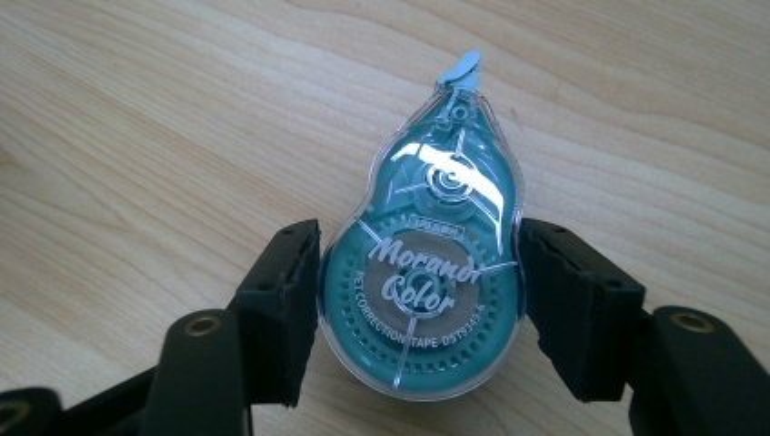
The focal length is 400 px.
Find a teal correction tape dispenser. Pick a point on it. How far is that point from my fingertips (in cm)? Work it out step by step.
Where the fingertips would meet: pixel (415, 240), depth ≈ 11.2 cm
Teal correction tape dispenser: pixel (420, 297), depth ≈ 8.5 cm
Ahead = object depth - fingertip depth = 8.5 - 11.2 = -2.7 cm
Right of the fingertips ≈ -0.1 cm
Down from the fingertips ≈ 1.0 cm
Total distance = √(ahead² + right² + down²) = √((-2.7)² + (-0.1)² + 1.0²) = 2.9 cm
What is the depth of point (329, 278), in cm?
9.0
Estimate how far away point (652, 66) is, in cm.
15.1
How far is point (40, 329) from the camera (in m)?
0.13
